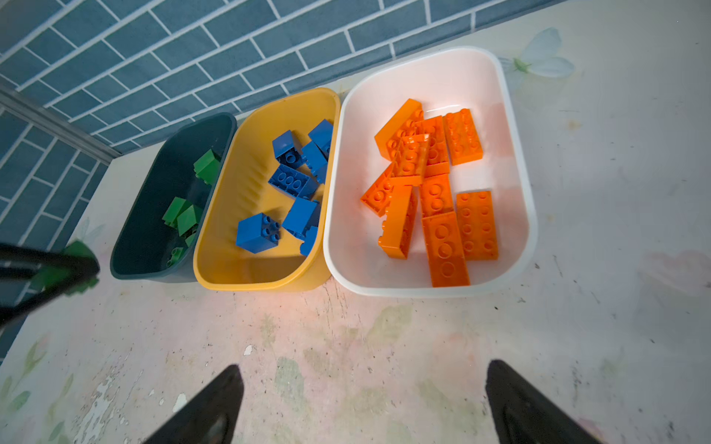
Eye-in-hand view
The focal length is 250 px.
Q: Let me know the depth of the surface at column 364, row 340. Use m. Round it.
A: 0.25 m
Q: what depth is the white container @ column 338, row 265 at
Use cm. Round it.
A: 22 cm
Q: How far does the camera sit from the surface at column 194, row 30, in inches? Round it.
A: 16 in
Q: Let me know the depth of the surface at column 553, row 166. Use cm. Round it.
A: 25 cm
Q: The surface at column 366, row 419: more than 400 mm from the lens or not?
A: no
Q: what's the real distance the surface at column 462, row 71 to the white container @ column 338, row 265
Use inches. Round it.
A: 9 in
